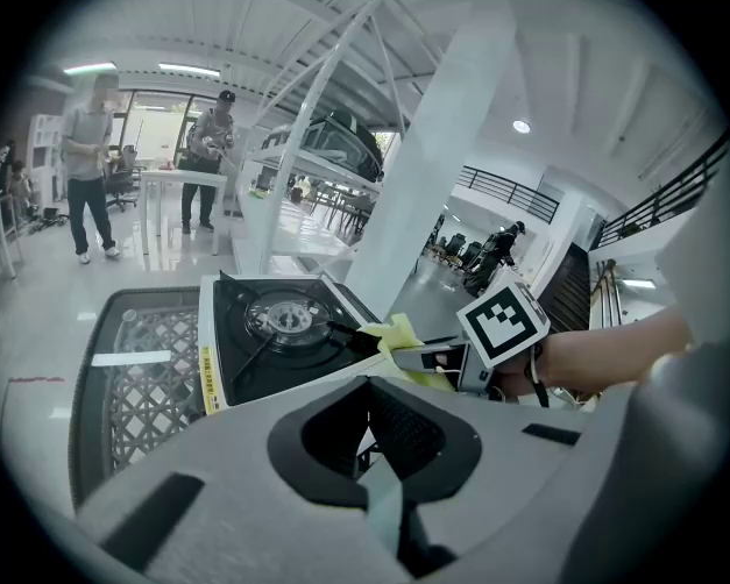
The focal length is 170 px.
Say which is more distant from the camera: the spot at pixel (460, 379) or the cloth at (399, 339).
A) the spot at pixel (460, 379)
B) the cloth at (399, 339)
B)
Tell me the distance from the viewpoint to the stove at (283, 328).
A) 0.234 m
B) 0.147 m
A)
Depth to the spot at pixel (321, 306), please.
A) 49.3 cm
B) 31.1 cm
B)
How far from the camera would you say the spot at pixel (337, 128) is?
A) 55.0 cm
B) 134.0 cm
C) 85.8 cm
A)
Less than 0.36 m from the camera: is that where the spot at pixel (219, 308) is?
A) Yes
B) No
A)
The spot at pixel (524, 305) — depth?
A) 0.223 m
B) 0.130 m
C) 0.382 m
B)
